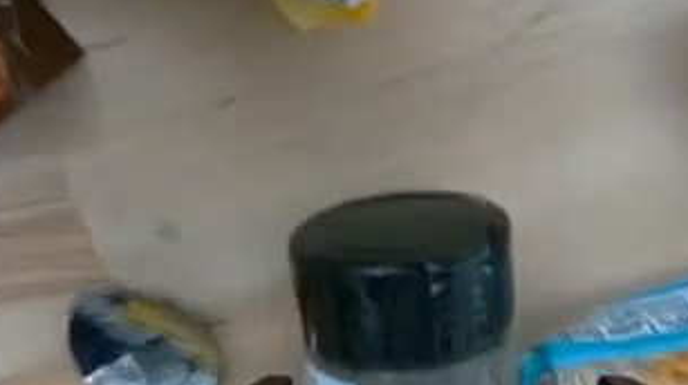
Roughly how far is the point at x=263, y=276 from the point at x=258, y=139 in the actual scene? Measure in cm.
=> Around 3.1 cm, point to point.
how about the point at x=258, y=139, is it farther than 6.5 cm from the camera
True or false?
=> true
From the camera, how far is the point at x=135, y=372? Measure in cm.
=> It's 15.8 cm away.
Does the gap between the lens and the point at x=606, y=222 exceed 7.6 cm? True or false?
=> true
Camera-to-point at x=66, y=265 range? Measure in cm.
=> The camera is 15.9 cm from the point at x=66, y=265.
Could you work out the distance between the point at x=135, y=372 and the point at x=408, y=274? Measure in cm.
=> ~6.9 cm
